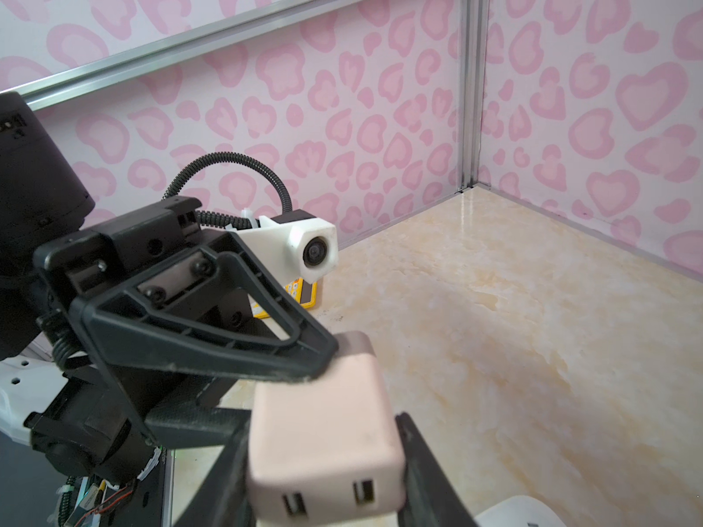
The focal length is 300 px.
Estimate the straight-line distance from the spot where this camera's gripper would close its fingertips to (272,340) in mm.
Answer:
32

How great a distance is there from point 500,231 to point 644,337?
0.250m

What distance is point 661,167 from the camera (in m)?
0.449

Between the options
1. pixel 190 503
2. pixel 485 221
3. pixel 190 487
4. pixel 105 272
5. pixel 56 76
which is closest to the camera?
pixel 190 503

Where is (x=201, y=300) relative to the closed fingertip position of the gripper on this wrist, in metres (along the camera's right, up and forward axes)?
(-0.053, 0.036, 0.024)

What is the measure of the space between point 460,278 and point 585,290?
162 millimetres

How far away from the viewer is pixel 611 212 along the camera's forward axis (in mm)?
525

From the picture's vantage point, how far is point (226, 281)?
0.415 feet

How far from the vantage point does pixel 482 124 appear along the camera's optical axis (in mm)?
692

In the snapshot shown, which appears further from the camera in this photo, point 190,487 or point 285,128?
point 285,128

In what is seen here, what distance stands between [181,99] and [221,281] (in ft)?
1.597

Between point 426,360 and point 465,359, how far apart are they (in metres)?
0.048

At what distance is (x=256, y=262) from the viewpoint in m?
0.123

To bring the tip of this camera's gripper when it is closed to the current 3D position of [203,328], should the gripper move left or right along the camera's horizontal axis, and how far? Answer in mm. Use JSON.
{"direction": "left", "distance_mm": 40}

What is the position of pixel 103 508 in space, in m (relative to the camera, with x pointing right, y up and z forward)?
(-0.291, -0.269, 0.318)

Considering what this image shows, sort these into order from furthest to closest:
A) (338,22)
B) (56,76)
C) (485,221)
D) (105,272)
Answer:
(485,221) > (338,22) > (56,76) > (105,272)

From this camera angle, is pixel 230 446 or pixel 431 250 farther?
pixel 431 250

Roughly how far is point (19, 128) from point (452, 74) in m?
0.710

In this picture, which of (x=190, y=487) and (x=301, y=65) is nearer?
(x=190, y=487)

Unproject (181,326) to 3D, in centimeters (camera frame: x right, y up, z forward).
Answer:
(-5.7, -2.0, 9.4)

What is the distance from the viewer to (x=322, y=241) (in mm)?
196

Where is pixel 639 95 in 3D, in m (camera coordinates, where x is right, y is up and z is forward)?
(0.390, 0.215, 0.442)

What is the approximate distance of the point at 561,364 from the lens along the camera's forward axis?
375 millimetres

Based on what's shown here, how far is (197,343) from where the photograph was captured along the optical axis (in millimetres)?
90

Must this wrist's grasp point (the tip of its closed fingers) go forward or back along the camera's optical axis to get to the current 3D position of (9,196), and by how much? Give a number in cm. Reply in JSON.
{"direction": "forward", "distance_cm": 2.7}

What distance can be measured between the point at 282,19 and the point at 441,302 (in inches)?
19.05

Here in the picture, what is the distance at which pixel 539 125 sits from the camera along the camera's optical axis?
0.577 m
